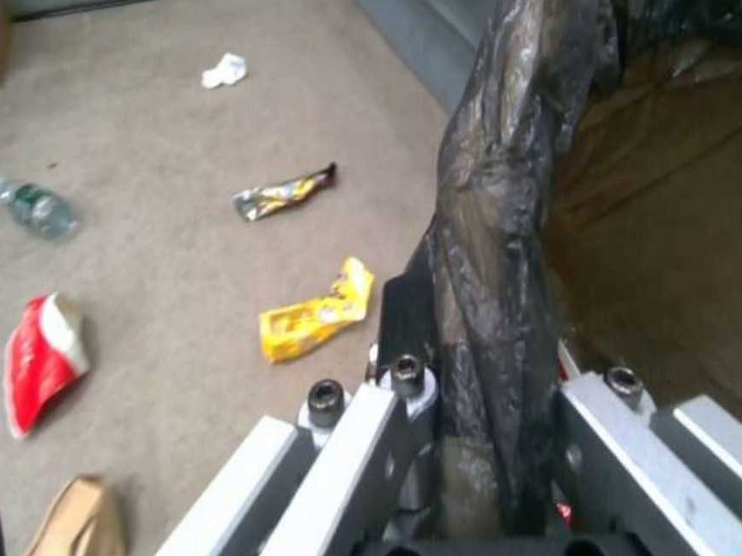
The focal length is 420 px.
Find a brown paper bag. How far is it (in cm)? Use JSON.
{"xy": [75, 524], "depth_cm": 44.7}
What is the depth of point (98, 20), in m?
1.186
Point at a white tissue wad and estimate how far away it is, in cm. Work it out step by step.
Pixel: (224, 70)
Edge pixels: (202, 74), (246, 65)
Apparent size = sqrt((246 - 202)**2 + (74 - 65)**2) = 45 px
Actual size ~ 10.6 cm
Distance from the camera = focal length * actual size / apparent size = 420 * 10.6 / 45 = 98.9 cm
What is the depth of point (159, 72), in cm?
104.0
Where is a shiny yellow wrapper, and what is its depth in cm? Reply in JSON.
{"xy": [316, 318], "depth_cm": 61.7}
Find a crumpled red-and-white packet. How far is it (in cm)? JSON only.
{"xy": [41, 362], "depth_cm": 55.3}
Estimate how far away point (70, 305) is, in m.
0.612
